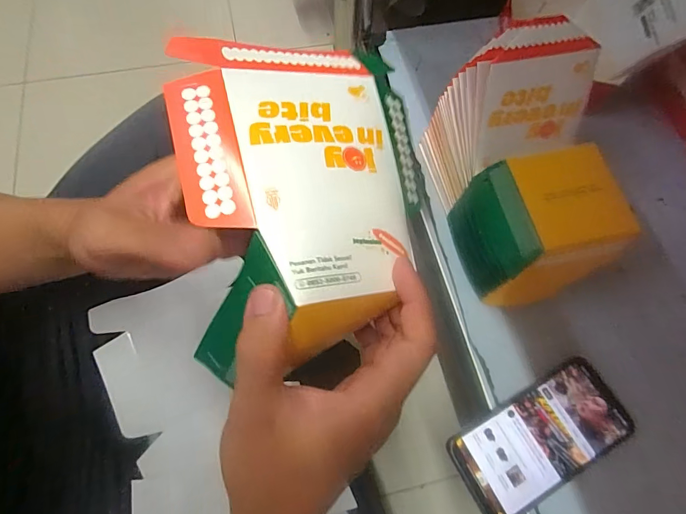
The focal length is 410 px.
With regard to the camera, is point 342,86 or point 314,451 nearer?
point 314,451

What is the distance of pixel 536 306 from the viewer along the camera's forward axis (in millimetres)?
457

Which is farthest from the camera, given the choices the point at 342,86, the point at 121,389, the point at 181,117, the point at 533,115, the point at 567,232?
the point at 121,389

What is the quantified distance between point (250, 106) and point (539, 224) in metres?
0.254

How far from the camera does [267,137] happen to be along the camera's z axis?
23.9 centimetres

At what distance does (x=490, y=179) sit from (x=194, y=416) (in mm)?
378

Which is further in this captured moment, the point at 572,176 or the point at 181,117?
the point at 572,176

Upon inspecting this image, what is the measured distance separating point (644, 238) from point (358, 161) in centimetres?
42.4

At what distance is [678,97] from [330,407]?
2.028ft

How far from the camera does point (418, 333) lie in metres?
0.226

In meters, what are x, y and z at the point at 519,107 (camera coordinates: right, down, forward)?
(0.160, -0.137, 0.371)

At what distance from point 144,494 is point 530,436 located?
36.2 centimetres

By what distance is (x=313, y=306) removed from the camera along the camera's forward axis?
21.3 centimetres

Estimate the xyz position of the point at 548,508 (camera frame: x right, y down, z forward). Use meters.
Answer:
(0.194, 0.237, 0.404)

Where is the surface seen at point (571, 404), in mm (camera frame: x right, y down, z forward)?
(222, 143, 411)

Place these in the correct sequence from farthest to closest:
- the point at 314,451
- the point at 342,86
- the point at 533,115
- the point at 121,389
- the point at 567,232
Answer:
the point at 121,389, the point at 533,115, the point at 567,232, the point at 342,86, the point at 314,451

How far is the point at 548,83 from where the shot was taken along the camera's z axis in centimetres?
36.3

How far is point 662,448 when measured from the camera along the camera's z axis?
41.7 centimetres

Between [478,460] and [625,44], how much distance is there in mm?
528

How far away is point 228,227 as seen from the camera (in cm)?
22.0

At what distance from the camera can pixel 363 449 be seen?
0.717ft

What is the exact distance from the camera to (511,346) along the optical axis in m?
0.439

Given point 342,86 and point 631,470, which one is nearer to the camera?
point 342,86
